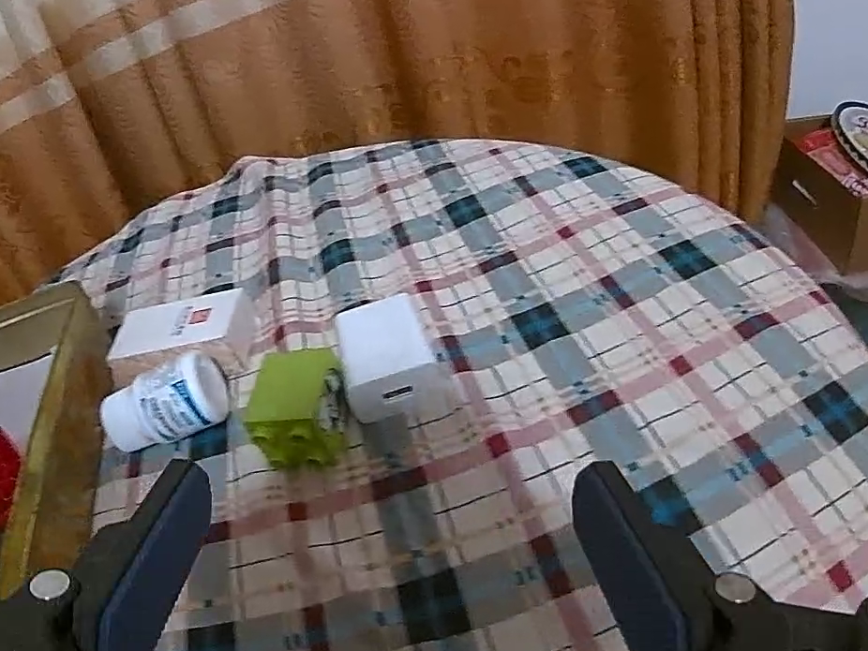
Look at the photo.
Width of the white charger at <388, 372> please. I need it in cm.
Approx. 3.9 centimetres
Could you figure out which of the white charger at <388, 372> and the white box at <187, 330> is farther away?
The white box
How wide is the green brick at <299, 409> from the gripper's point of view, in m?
Approx. 0.042 metres
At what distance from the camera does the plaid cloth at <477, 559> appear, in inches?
Approx. 7.1 inches
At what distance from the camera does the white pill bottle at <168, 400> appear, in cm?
Approx. 23.8 centimetres
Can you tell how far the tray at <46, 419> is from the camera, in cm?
Approx. 22.2 centimetres
